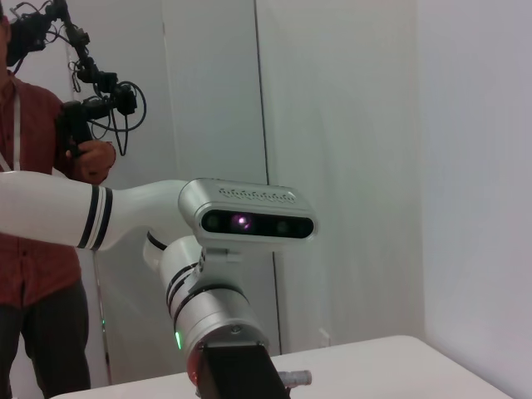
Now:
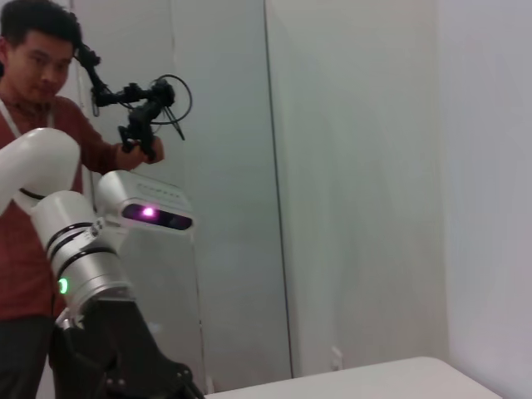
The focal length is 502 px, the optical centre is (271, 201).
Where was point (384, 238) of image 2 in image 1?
[368, 223]
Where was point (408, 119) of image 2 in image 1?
[392, 110]
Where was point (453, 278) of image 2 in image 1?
[429, 262]
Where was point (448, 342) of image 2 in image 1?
[423, 321]
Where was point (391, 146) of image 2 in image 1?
[376, 136]
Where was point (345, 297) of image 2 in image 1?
[331, 279]
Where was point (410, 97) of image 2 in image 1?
[394, 89]
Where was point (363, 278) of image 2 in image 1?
[348, 262]
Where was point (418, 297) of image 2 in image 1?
[399, 279]
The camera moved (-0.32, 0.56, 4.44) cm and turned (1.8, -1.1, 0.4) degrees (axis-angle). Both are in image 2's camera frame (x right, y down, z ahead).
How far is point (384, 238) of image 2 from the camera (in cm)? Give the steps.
Match in image 1: (368, 223)
Lens distortion: small
Corrected for the turn = (368, 223) rotated by (-1.8, 1.1, -0.4) degrees = (378, 238)
Shift in x = 378 - 384 = -6 px, too small to triangulate
Depth by eye ~ 119.3 cm
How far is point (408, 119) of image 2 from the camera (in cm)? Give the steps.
Match in image 1: (392, 110)
Lens distortion: small
Corrected for the turn = (392, 110) rotated by (-1.8, 1.1, -0.4) degrees = (401, 125)
Shift in x = 401 - 408 = -7 px, too small to triangulate
Depth by eye ~ 107.0 cm
